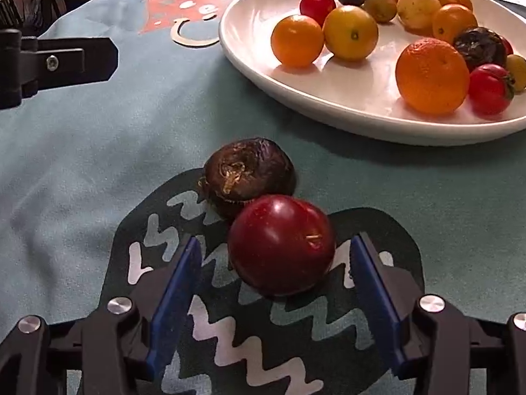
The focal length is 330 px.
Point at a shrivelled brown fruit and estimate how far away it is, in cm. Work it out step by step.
Pixel: (248, 177)
Opposite edges: (204, 195), (288, 155)
Size in the image = sqrt((288 - 204)**2 + (195 - 155)**2) = 93 px
True size ~ 4.2 cm
Distance from the camera = focal length * true size / size in the image = 330 * 4.2 / 93 = 14.9 cm
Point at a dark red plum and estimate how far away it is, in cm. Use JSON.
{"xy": [282, 244], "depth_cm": 10.9}
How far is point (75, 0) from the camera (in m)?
1.43
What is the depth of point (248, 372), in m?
0.11
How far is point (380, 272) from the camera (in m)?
0.09
